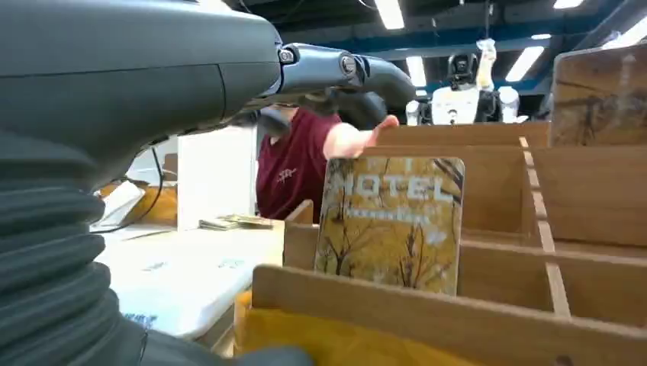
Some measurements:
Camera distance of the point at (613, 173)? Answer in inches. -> 6.5 inches.
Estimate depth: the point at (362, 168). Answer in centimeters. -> About 13.6 centimeters.
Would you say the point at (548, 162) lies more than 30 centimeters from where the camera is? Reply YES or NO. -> NO
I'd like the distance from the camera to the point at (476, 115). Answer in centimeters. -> Roughly 191.6 centimeters from the viewpoint.
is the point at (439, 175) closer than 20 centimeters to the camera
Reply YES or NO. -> YES
